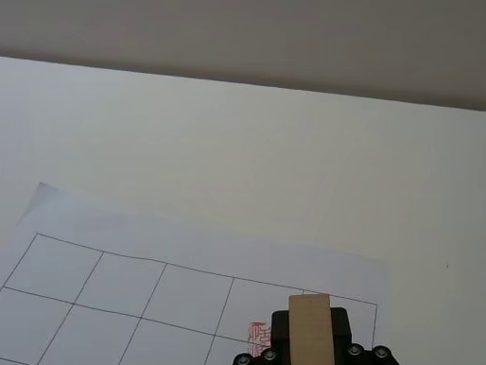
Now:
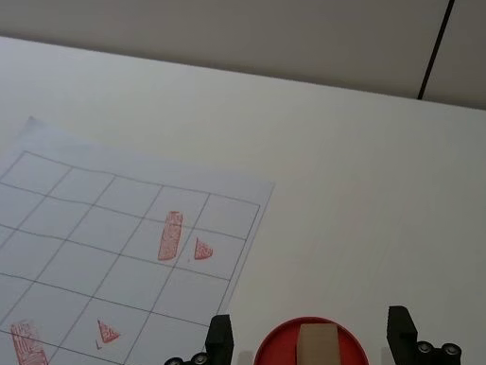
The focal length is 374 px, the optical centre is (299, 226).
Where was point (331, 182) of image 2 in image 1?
[463, 258]
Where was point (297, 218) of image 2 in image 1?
[429, 321]
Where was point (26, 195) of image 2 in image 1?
[46, 304]
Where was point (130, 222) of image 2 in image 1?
[196, 342]
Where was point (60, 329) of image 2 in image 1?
out of view
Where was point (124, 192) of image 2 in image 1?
[180, 292]
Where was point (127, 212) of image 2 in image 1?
[189, 325]
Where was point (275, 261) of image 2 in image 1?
out of view
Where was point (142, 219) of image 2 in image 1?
[212, 336]
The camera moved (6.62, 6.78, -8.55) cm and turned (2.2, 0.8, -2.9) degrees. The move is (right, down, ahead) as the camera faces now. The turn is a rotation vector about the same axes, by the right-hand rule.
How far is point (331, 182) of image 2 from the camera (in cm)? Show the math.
Same point in image 1: (463, 258)
Lens distortion: small
Corrected for the turn = (463, 258) rotated by (-2.2, -0.8, 2.9) degrees = (455, 280)
Disparity in x = 455 - 331 = 124 px
Pixels from centre = 455 - 299 = 156 px
Depth = (focal length * move right - pixels from centre * move ahead) / disparity = (374 * 6.62 - 156 * (-8.55)) / 124 = (2475.88 - (-1333.8)) / 124 = 3809.68 / 124 = 30.7 cm
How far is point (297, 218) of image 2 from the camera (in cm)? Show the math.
Same point in image 1: (429, 321)
Lens distortion: small
Corrected for the turn = (429, 321) rotated by (-2.2, -0.8, 2.9) degrees = (419, 342)
Disparity in y = 342 - 218 = 124 px
Pixels from centre = 342 - 226 = 116 px
Depth = (focal length * move down - pixels from centre * move ahead) / disparity = (374 * 6.78 - 116 * (-8.55)) / 124 = (2535.72 - (-991.8)) / 124 = 3527.52 / 124 = 28.4 cm
